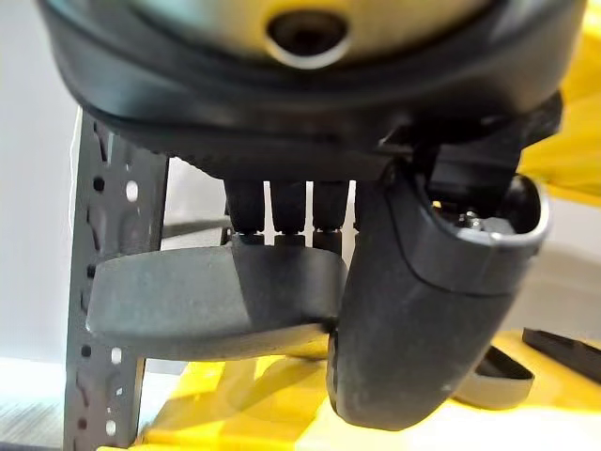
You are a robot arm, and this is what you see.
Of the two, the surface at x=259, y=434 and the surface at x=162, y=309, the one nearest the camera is the surface at x=162, y=309.
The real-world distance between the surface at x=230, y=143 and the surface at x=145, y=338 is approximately 3in.
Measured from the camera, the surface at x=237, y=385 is 11in away.
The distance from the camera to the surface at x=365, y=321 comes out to 3in.
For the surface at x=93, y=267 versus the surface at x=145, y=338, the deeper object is the surface at x=93, y=267.
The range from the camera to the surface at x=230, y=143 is 2in.
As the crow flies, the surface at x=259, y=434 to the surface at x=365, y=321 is 9in.
